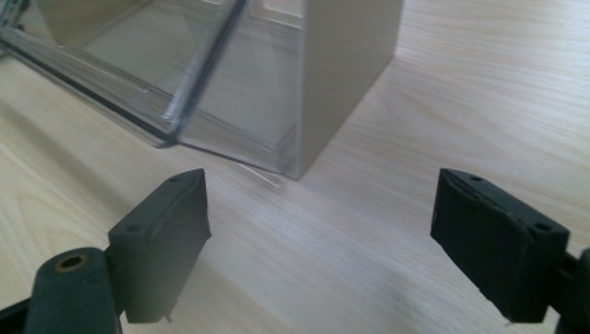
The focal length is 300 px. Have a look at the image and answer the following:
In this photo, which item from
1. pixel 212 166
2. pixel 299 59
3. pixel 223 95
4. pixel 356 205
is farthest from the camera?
pixel 223 95

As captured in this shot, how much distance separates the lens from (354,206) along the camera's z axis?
6.19 inches

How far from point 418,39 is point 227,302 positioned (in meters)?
0.221

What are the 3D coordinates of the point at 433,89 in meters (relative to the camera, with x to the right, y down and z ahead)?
(0.091, -0.050, 0.197)

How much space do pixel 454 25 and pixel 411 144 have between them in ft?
0.413

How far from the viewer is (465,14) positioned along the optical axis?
24.0cm

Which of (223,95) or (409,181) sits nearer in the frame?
(409,181)

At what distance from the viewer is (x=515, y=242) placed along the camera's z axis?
6.7cm

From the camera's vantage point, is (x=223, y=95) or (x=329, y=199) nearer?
(x=329, y=199)

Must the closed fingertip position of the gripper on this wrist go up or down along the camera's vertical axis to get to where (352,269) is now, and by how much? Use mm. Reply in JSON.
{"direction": "down", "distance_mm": 41}

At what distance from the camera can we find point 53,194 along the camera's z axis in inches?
7.29

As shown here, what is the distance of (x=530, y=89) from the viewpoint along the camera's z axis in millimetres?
188

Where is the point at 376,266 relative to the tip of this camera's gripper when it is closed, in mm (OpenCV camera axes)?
(29, 39, 27)

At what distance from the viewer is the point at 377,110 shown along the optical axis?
0.193 metres

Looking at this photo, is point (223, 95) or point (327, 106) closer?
point (327, 106)

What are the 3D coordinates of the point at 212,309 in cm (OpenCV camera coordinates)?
(-3.7, 6.5, 13.6)

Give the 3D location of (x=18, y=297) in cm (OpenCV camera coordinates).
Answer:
(-13.6, 6.4, 14.8)

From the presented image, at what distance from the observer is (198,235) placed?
8.8cm

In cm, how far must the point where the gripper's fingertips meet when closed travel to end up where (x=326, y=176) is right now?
5.8

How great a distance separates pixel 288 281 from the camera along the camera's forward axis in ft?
0.458

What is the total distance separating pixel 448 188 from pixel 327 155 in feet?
0.311

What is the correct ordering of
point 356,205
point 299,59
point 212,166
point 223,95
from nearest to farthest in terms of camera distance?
point 299,59 → point 356,205 → point 212,166 → point 223,95

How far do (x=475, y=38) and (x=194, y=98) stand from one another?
22.4 cm

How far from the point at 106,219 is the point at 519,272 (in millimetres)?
188

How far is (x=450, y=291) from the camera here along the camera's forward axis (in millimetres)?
130

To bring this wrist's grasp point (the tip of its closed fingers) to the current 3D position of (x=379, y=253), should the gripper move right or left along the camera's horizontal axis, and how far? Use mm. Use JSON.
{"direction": "right", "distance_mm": 31}

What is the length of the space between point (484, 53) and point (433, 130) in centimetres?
8.4
